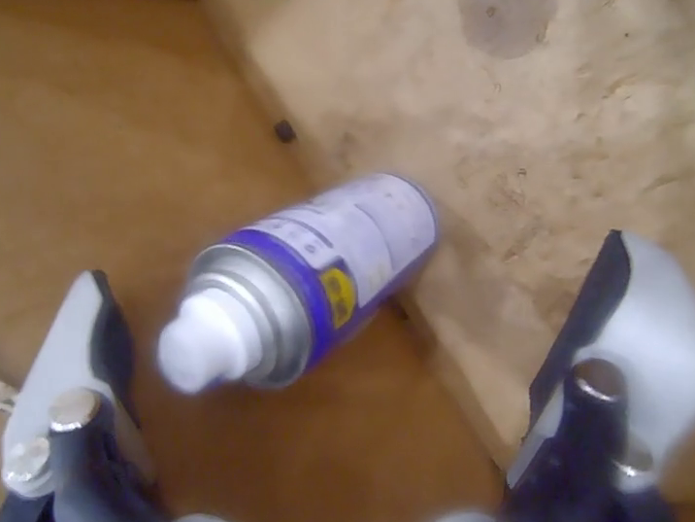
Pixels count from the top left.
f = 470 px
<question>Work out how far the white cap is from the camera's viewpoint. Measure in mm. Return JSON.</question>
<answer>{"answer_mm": 110}</answer>
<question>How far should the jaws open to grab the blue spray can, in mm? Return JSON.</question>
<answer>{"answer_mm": 41}</answer>
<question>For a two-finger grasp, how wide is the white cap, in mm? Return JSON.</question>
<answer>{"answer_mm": 25}</answer>
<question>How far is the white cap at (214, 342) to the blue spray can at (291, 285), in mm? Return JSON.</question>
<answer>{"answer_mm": 22}</answer>
